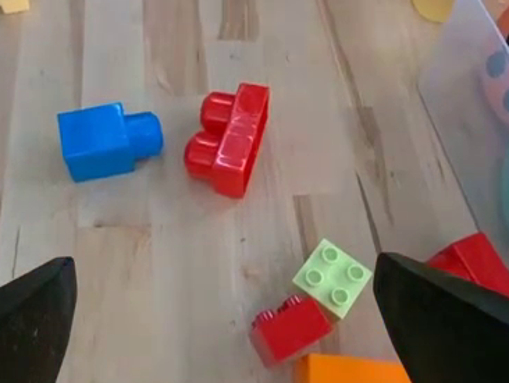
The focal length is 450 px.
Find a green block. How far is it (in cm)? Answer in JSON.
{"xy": [333, 276], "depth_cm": 23.8}
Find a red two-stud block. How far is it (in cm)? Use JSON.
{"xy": [469, 259], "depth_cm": 23.3}
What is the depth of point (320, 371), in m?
0.208
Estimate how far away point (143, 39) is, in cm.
33.0
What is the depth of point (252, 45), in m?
0.330
